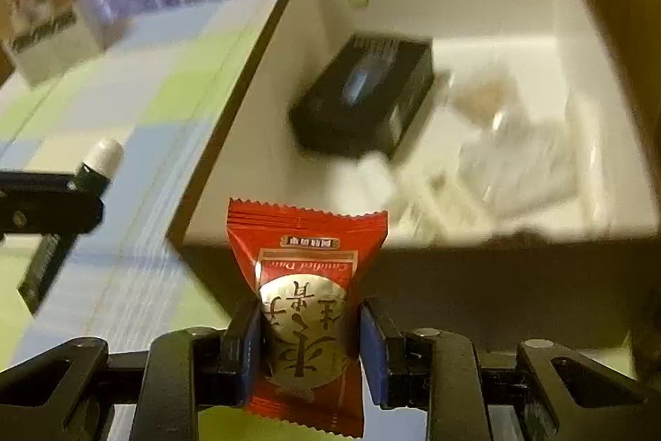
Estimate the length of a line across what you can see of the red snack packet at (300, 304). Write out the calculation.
True size ≈ 6.2 cm
Edges: (291, 421), (308, 210)
Size in the image = √((308 − 291)² + (421 − 210)²) = 212 px
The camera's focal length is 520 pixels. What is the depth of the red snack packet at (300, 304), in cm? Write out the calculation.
Distance = focal length × true size ÷ size in the image = 520 × 6.2 ÷ 212 = 15.2 cm
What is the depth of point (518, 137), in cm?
36.5
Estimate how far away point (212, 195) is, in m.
0.30
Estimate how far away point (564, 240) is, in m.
0.20
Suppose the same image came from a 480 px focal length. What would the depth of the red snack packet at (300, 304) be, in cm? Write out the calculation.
Distance = focal length × true size ÷ size in the image = 480 × 6.2 ÷ 212 = 14.0 cm
